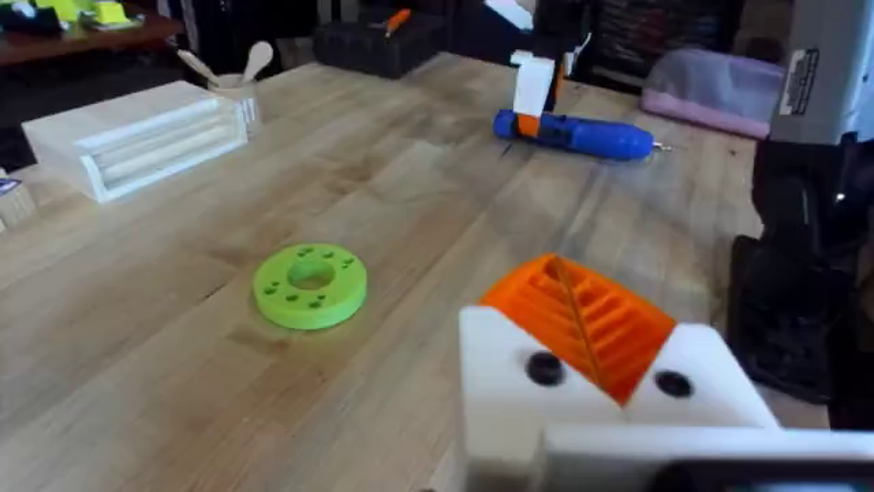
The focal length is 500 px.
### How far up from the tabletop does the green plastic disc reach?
Its top is 2.1 cm up.

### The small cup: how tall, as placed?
I'd say 5.7 cm.

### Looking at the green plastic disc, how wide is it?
Close to 8.7 cm.

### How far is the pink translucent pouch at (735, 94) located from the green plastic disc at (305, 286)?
About 69.2 cm.

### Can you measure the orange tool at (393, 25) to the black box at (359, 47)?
Looks like 7.1 cm.

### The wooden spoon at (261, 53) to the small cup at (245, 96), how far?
The distance is about 5.6 cm.

